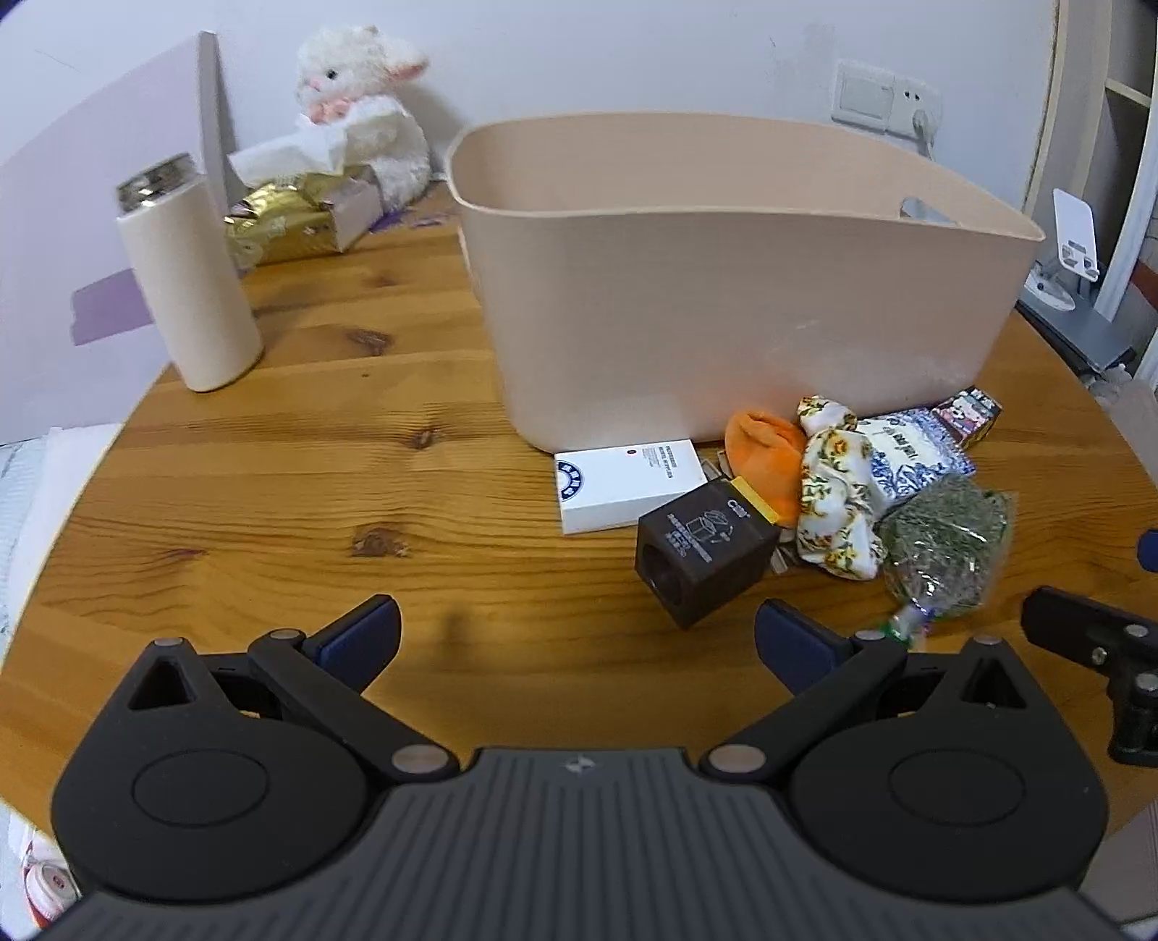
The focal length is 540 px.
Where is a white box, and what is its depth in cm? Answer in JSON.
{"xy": [609, 488], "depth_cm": 20.7}
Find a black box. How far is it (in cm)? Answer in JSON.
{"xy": [706, 547], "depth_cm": 16.7}
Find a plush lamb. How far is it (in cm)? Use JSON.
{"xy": [352, 70], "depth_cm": 39.7}
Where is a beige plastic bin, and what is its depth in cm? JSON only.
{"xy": [669, 272], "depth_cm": 16.1}
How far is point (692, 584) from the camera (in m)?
0.160
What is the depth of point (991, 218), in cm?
21.5
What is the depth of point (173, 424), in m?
0.274
